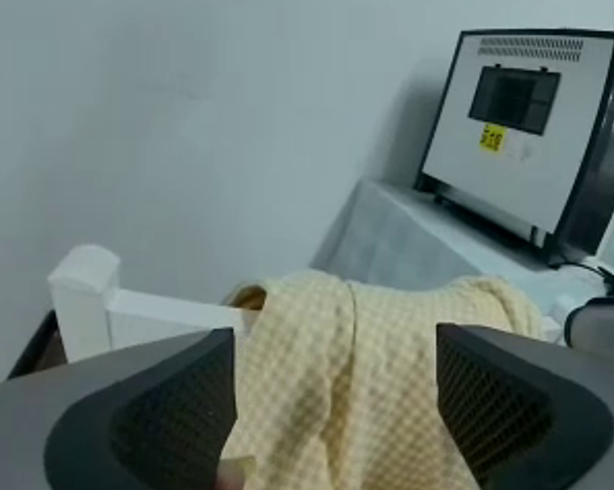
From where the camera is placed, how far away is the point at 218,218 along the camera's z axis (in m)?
0.914

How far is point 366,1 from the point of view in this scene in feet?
2.220

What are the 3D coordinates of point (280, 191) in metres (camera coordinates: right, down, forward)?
(-0.081, -0.156, 0.908)

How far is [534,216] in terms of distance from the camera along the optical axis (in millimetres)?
518

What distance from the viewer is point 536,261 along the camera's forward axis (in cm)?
56.6

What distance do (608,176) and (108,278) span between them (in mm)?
826

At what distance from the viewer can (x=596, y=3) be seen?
0.733m

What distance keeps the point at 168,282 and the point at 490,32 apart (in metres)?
1.160

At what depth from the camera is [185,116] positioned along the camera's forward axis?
2.499ft

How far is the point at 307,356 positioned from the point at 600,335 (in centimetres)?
13.4

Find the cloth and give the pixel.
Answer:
[356, 439]

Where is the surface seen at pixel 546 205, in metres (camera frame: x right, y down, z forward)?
(0.454, -0.056, 0.493)

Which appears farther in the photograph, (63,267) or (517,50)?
(517,50)

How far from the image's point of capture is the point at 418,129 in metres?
0.887

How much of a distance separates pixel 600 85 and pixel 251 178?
85.7 cm

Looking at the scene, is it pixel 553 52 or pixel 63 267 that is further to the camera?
pixel 553 52

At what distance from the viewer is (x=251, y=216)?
3.047 feet

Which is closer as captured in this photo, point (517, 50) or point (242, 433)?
point (242, 433)
